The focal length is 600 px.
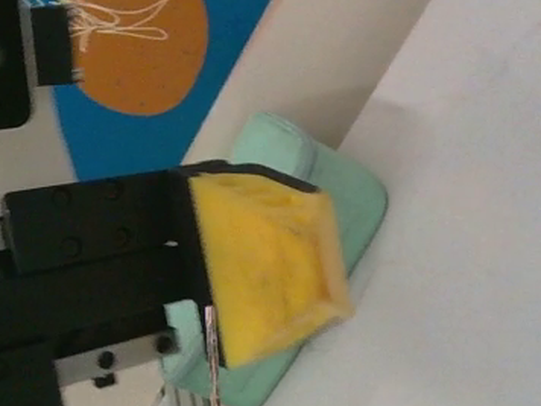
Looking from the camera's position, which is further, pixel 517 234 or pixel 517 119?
pixel 517 119

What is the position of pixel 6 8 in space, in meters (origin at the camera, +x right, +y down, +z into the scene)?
(-0.072, -0.053, 0.161)

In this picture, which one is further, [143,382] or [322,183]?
[143,382]

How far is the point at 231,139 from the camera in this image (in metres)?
0.69

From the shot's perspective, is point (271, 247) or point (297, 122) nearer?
point (271, 247)

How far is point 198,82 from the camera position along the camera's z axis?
66.6 cm

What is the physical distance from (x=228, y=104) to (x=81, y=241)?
0.52m

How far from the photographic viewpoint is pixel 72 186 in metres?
0.17

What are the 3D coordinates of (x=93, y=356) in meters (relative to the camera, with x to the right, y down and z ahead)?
(-0.056, 0.048, 0.180)

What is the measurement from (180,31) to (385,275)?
0.35 metres

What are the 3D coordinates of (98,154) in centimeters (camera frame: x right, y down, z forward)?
(-19.4, -5.4, 66.1)

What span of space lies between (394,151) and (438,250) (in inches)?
5.67

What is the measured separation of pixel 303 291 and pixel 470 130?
14.63 inches

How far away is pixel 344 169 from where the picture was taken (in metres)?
0.51

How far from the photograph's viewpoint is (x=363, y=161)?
23.30 inches

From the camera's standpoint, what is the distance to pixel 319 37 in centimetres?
68.2

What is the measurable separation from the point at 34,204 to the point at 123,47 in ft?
1.66

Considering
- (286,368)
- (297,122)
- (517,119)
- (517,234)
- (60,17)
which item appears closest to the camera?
(60,17)

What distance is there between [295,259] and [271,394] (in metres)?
0.43

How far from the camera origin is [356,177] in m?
0.51

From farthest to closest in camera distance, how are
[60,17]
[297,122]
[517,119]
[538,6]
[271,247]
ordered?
[297,122], [538,6], [517,119], [60,17], [271,247]

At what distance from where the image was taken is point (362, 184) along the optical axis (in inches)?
20.14

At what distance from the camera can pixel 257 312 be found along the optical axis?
0.15 meters
